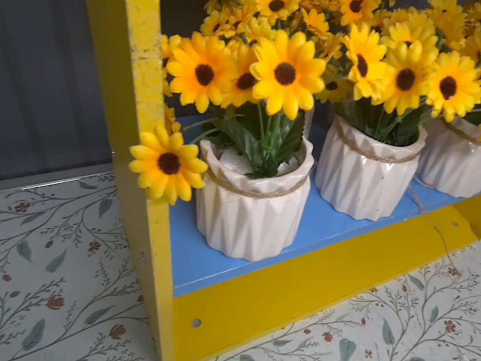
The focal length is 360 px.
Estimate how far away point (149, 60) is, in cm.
15.1
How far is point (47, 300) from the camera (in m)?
0.380
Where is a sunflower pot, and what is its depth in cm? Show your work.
Position in the image: (366, 170)
Edge pixels: (321, 156), (411, 179)
Span in the image = sqrt((411 - 321)^2 + (179 - 156)^2) = 93 px
Actual span ≈ 8.5 cm
Distance = focal length * actual span / span in the image = 360 * 8.5 / 93 = 32.9 cm
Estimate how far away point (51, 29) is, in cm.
41.7
